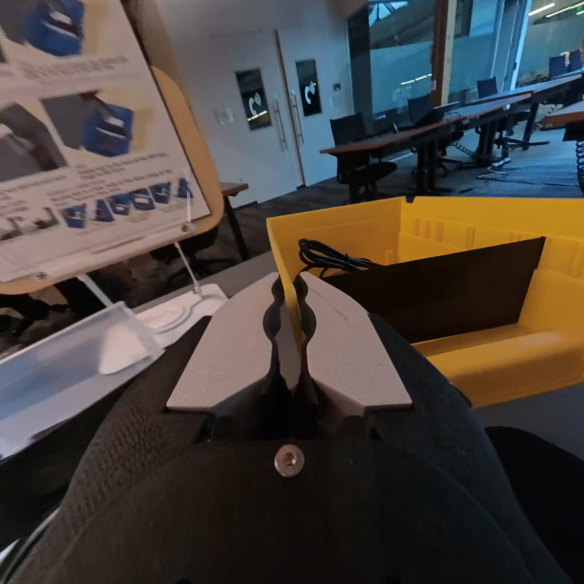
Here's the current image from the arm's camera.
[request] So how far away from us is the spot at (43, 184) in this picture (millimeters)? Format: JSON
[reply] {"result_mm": 315}
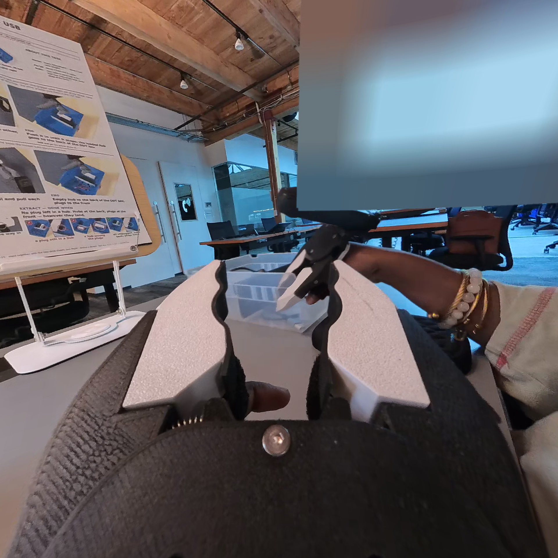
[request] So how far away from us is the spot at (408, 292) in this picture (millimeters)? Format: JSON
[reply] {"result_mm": 286}
